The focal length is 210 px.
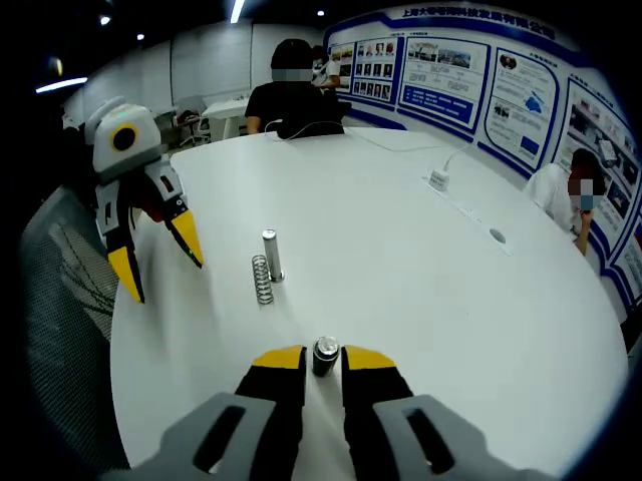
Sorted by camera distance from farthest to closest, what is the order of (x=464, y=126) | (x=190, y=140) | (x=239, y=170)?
1. (x=190, y=140)
2. (x=464, y=126)
3. (x=239, y=170)

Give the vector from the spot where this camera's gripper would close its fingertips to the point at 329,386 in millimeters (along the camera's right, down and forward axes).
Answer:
(0, 43, 10)

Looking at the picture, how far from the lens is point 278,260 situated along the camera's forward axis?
188 mm

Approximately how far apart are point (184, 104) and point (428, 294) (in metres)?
4.693

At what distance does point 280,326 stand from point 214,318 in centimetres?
6.3

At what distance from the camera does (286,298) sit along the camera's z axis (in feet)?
0.631

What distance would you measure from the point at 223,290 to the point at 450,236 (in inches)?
12.20

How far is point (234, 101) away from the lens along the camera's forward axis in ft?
7.155

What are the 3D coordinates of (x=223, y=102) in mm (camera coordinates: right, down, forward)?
(-1506, -2156, 2327)

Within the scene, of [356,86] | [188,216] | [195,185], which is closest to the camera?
[188,216]

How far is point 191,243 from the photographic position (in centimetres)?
14.8

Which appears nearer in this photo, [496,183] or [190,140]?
[496,183]

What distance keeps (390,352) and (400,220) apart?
0.196m

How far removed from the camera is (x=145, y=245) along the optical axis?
22.4 centimetres

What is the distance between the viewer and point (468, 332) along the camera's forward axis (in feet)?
0.552

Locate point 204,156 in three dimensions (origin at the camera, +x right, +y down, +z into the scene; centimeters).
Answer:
(-32.9, -24.9, 47.2)

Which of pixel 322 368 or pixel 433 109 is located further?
pixel 433 109

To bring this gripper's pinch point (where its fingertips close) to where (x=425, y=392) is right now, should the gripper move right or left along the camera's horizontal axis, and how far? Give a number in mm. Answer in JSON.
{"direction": "right", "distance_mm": 79}

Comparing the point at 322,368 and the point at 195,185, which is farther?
the point at 195,185

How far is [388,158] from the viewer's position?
0.500m

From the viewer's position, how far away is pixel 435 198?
36.2cm

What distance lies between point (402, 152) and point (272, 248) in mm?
554

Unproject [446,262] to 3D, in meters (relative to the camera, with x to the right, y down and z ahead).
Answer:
(0.157, 0.018, 0.240)

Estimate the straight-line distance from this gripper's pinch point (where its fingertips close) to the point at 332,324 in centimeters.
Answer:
5.1

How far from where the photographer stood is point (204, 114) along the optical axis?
4.733 ft

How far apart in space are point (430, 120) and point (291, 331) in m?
2.640

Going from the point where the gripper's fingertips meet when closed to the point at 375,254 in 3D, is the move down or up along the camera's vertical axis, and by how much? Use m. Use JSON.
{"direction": "up", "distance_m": 0.054}
